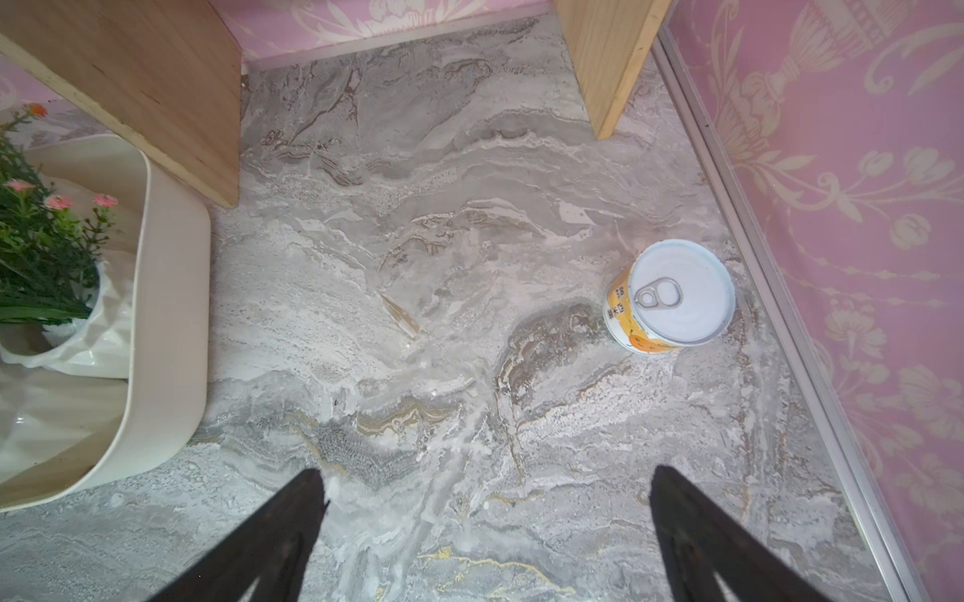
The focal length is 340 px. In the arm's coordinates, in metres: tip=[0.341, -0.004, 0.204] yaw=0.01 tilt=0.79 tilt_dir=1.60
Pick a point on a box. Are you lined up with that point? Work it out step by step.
Box: pixel (167, 291)
Where the gripper would land if lowered straight down: (489, 443)
Offset right in the picture ≈ -0.249 m
Offset up in the picture ≈ 0.101 m
Picture right, in the arm's axes = (cos(yaw), sin(yaw)) = (cos(0.01), sin(0.01)) = (1.000, 0.010)
Picture up, in the arm's axes = (-sin(yaw), cos(yaw)) = (-0.010, 1.000)
Move = offset right × picture right + offset up × picture up = -0.249 × (1.000, 0.010) + 0.101 × (-0.010, 1.000) = (-0.250, 0.099) m
Goal = tip + move = (0.341, -0.004) + (-0.250, 0.099) = (0.091, 0.095) m
Distance to move = √((-0.250)² + 0.099²) = 0.269 m
Lined up (within 0.02 m)? 0.269 ≥ 0.02, so no
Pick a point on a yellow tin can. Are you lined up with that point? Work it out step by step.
Yellow tin can: pixel (673, 299)
Where the gripper would land if lowered straight down: (489, 443)
Offset right in the picture ≈ 0.132 m
Offset up in the picture ≈ 0.095 m
Picture right, in the arm's axes = (cos(yaw), sin(yaw)) = (cos(0.01), sin(0.01)) = (1.000, 0.010)
Picture up, in the arm's axes = (-sin(yaw), cos(yaw)) = (-0.010, 1.000)
Move = offset right × picture right + offset up × picture up = 0.132 × (1.000, 0.010) + 0.095 × (-0.010, 1.000) = (0.131, 0.096) m
Goal = tip + move = (0.341, -0.004) + (0.131, 0.096) = (0.472, 0.092) m
Distance to move = √(0.131² + 0.096²) = 0.162 m
Lined up (within 0.02 m)? 0.162 ≥ 0.02, so no
